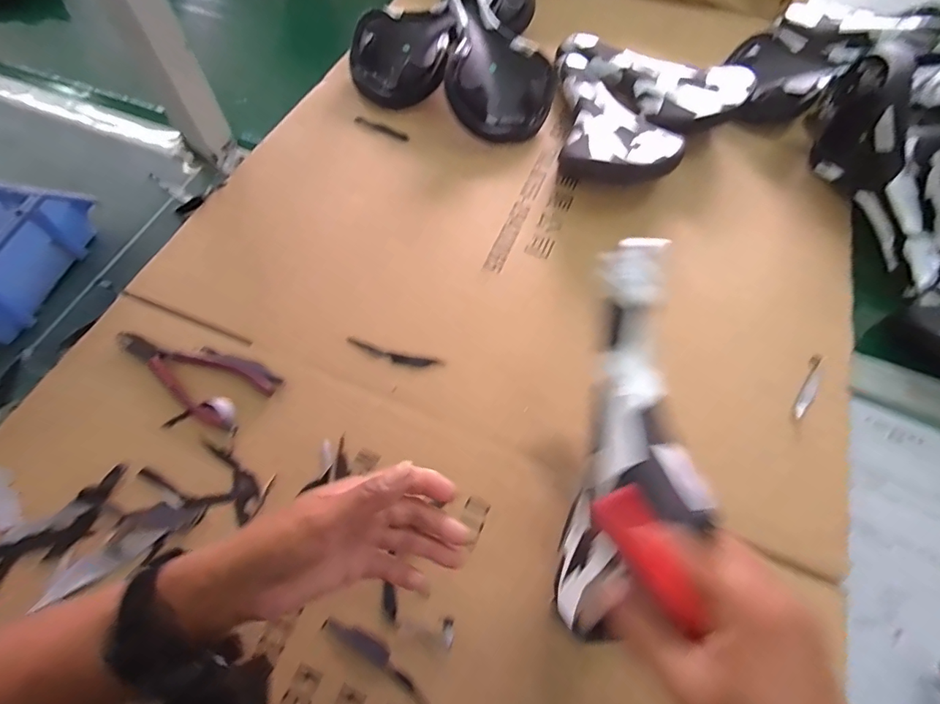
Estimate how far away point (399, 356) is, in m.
0.442
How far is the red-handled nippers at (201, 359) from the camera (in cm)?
42.8
